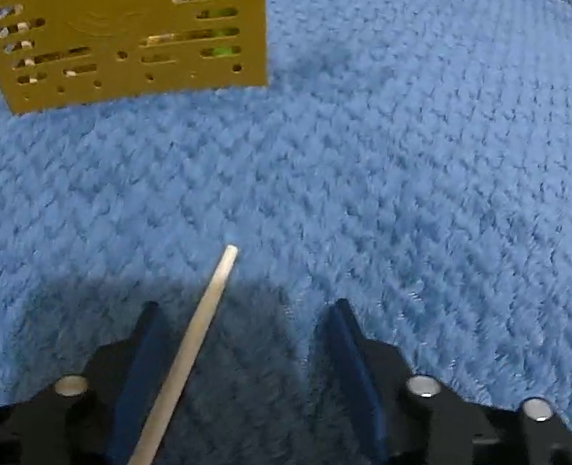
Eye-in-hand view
More than 0.4m between the camera and the surface at 381,186?
no

Which one is closer up, the surface at 182,49 or the surface at 71,403? Tell me briefly.
Closer: the surface at 71,403

quick q: the surface at 78,386 farther from cam than the surface at 527,234?
no

